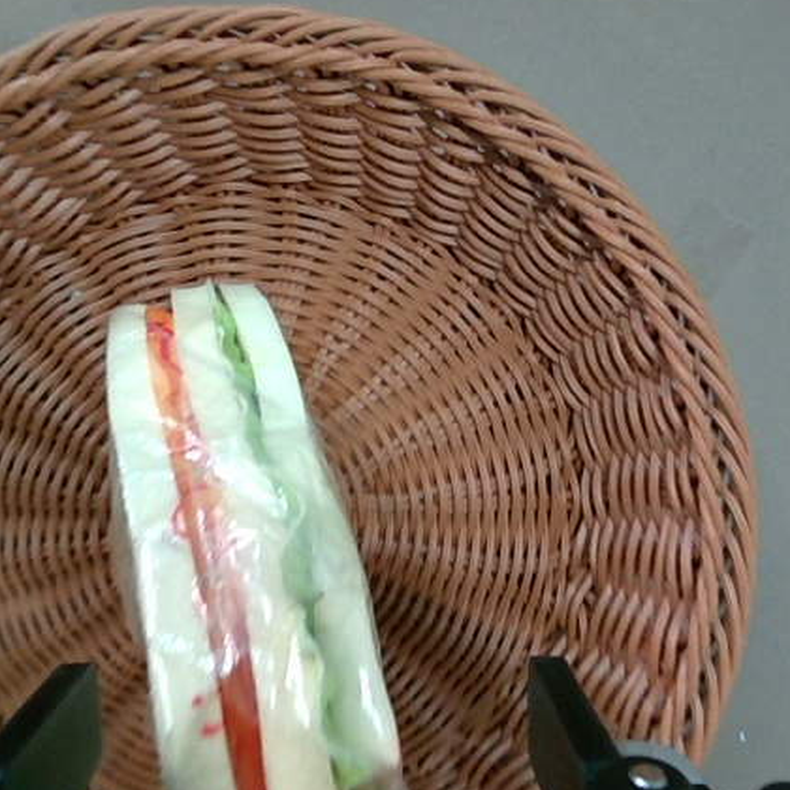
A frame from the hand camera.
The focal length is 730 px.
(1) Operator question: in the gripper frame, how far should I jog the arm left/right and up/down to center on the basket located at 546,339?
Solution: 7.2 centimeters to the right, then 6.0 centimeters up
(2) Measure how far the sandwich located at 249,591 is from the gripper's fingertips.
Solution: 2.0 centimeters
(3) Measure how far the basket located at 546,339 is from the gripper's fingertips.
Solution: 12.7 centimeters
